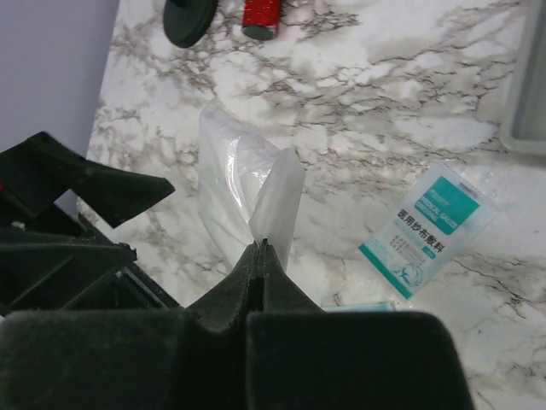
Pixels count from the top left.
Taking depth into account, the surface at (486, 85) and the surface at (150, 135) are 0.462 m apart.
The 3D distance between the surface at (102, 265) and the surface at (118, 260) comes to 0.011 m.
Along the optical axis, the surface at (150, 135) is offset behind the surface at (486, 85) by 0.291 m.
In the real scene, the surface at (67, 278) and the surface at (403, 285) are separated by 0.246 m, point to point.
